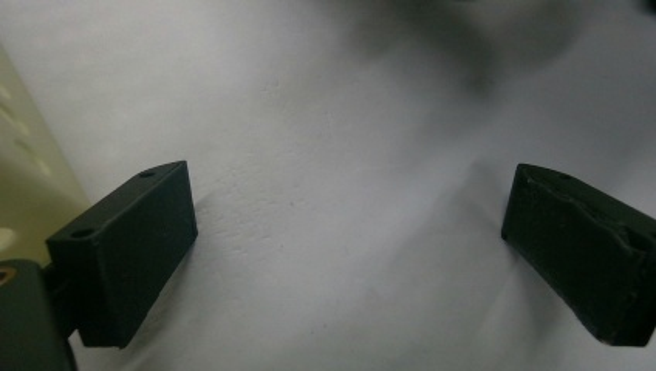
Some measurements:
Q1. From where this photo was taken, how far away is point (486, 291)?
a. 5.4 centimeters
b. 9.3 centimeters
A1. b

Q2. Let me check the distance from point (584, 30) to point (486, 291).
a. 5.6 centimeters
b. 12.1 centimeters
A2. b

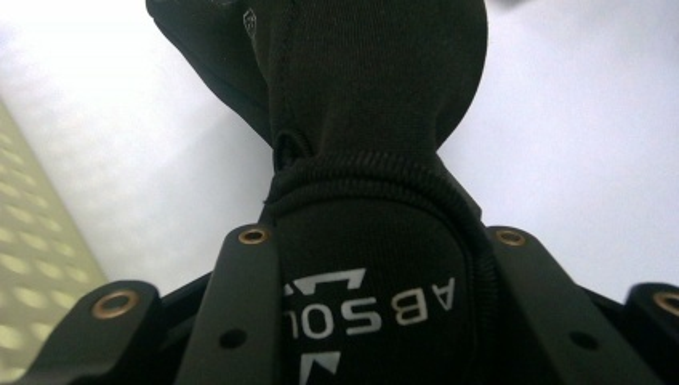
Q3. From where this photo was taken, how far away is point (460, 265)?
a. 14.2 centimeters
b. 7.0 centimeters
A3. b

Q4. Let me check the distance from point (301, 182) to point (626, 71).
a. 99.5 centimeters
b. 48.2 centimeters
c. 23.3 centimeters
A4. c

